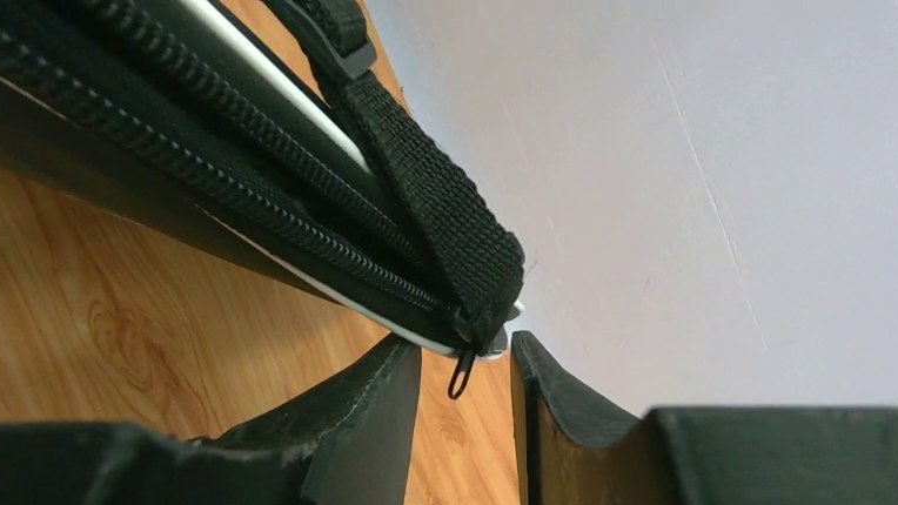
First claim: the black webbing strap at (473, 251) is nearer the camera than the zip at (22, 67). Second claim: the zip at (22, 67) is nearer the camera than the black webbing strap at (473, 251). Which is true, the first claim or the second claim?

The second claim.

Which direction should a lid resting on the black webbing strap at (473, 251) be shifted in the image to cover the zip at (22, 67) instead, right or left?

Left.

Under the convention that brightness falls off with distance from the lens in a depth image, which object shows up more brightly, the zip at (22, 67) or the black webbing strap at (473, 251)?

The zip.

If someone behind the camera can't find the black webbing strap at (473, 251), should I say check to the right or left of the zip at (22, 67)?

Right.

